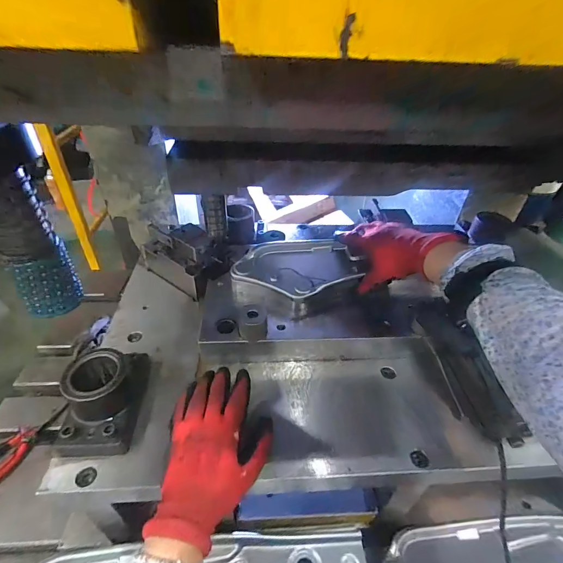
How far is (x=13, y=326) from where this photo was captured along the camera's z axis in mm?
2098

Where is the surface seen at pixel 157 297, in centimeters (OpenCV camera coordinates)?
(-22.0, 2.8, 60.2)

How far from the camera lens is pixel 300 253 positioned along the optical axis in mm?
577

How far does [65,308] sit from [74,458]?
7.79 inches

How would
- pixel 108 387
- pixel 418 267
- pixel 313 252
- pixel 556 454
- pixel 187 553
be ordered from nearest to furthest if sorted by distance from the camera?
1. pixel 556 454
2. pixel 187 553
3. pixel 108 387
4. pixel 418 267
5. pixel 313 252

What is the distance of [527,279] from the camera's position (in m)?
0.319

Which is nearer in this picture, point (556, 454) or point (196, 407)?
point (556, 454)

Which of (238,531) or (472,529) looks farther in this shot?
(472,529)

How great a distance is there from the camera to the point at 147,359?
47.8 centimetres

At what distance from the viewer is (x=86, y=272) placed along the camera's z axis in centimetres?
119.3

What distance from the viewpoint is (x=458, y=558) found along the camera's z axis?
0.490 meters

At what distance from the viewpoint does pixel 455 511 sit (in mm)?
531

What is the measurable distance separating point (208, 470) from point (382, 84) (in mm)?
414

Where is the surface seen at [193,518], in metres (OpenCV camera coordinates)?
(-0.085, 0.228, 0.328)

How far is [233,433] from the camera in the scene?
1.210ft

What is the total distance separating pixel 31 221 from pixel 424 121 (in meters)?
0.345

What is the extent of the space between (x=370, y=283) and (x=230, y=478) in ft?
1.021

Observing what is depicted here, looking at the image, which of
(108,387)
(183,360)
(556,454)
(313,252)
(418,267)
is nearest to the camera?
(556,454)

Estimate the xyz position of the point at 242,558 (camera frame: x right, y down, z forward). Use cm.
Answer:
(-5.1, 36.0, 44.3)

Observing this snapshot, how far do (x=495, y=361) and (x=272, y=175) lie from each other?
0.274m

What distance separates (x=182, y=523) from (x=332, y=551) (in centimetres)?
24.4

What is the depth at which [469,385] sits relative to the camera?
474 millimetres

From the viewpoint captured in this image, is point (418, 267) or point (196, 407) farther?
point (418, 267)
